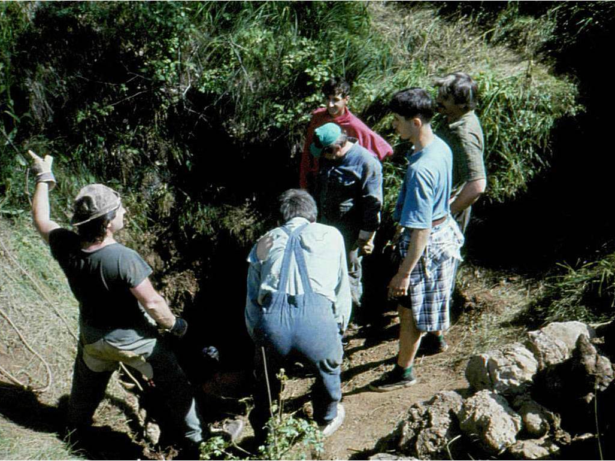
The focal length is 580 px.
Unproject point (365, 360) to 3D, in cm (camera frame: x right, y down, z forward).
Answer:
(48, 107, 475)

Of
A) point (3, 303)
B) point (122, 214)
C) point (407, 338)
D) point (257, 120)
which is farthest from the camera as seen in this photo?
point (257, 120)

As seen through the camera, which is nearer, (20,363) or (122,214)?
(122,214)

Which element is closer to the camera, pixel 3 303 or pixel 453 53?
pixel 3 303

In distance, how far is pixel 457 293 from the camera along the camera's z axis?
202 inches

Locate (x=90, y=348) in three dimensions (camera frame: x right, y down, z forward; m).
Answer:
(-1.18, 0.64, 3.15)

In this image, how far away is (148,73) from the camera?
616 centimetres

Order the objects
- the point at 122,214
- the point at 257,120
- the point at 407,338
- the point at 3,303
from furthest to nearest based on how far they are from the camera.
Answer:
the point at 257,120 > the point at 3,303 > the point at 407,338 > the point at 122,214

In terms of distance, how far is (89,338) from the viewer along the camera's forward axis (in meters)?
3.11

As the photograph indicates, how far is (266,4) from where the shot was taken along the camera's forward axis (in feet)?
21.2

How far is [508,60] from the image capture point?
6426 mm

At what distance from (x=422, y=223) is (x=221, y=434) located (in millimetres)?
1933

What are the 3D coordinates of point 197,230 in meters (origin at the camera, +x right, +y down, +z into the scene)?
(-1.19, 0.00, 6.27)

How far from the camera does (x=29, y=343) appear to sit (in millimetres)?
4233

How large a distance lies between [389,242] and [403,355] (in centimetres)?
127

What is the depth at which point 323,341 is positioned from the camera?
315cm

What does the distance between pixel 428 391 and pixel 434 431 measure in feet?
3.19

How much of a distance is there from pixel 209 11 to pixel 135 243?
271 centimetres

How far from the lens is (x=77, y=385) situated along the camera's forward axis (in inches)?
134

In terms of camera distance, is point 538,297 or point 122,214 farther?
point 538,297

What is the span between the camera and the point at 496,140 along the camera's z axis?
5.38 meters

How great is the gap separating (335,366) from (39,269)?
300 centimetres

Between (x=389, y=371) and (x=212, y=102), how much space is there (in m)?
3.55
